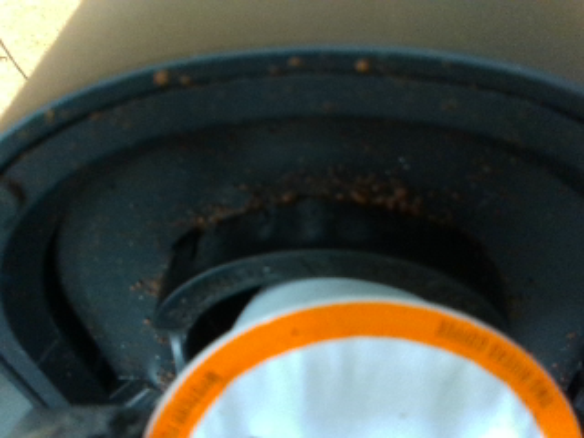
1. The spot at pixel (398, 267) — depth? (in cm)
7.4 cm
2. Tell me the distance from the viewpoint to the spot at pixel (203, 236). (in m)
0.083 m
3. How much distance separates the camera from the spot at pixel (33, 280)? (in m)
0.087 m
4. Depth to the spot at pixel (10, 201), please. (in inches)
2.6 in
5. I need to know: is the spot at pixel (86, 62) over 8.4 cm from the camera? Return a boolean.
false
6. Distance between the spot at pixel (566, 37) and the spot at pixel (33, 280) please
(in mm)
81 mm
